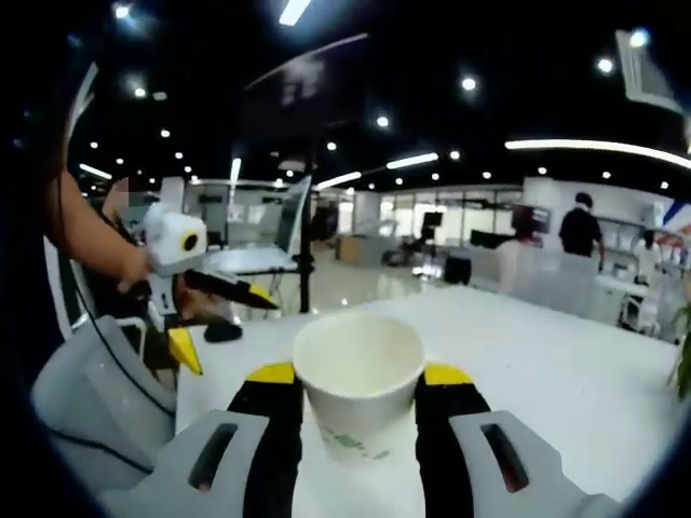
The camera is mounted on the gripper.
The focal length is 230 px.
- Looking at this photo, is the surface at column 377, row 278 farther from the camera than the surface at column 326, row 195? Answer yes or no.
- No.
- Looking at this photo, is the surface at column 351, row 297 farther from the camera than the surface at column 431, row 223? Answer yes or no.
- No.
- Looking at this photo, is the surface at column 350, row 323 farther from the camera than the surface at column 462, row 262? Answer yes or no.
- No.
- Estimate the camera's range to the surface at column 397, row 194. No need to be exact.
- About 553 cm.
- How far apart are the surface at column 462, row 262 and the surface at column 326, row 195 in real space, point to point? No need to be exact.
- About 364 cm.
